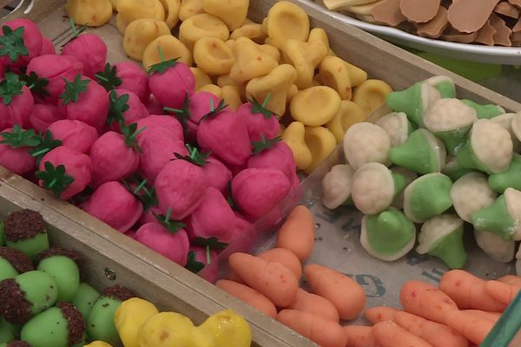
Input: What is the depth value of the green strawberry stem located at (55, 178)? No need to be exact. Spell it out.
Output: Fifty-nine centimetres.
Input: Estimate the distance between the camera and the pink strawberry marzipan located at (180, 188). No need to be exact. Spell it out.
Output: Sixty centimetres.
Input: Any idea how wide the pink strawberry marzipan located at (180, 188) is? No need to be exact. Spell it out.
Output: Three centimetres.
